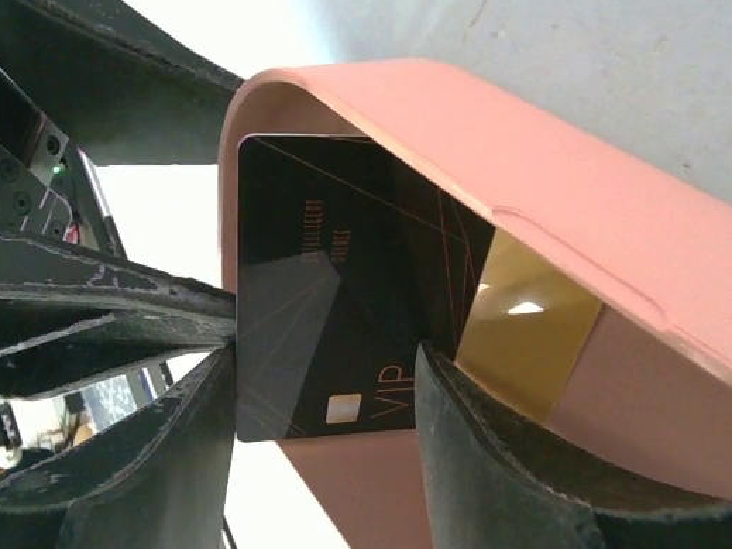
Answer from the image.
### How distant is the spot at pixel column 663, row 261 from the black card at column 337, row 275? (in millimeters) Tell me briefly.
Approximately 70 mm.

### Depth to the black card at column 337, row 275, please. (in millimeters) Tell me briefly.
132 mm or so.

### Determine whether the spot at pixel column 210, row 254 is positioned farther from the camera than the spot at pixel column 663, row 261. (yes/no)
Yes.

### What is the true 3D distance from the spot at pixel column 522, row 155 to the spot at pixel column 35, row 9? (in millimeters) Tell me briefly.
Roughly 110 mm in a straight line.

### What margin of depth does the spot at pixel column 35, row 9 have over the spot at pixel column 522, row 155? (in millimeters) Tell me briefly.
I'd say 34 mm.

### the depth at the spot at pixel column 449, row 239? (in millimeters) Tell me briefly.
About 133 mm from the camera.

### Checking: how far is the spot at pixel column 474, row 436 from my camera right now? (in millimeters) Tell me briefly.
It's about 93 mm away.

